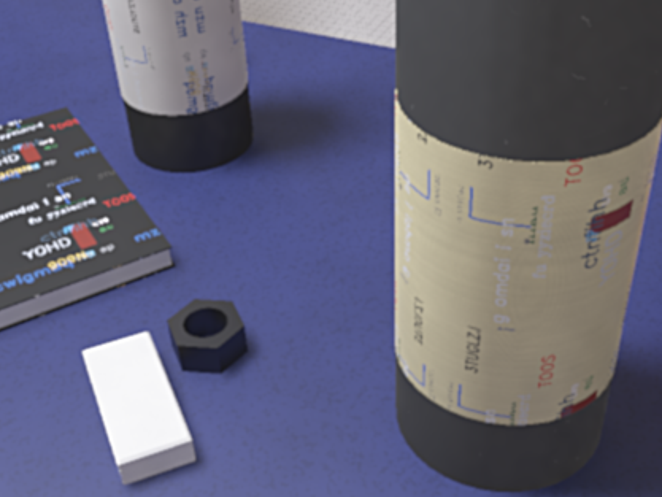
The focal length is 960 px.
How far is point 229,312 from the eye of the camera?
447 mm

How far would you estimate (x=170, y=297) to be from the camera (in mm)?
483

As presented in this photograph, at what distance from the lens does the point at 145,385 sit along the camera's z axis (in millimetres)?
414

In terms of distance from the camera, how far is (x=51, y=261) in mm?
489

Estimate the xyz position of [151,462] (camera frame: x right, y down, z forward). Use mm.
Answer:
(-73, 87, 388)

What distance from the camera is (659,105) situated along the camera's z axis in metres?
0.29

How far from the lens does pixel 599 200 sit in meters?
0.30

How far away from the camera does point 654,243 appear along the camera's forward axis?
0.50m

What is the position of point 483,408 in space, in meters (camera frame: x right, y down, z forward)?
(0.056, 0.059, 0.353)

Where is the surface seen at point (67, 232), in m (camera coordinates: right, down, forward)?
(-0.140, -0.008, 0.508)

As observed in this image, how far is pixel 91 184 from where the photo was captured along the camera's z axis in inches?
21.37

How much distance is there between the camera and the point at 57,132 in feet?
1.94
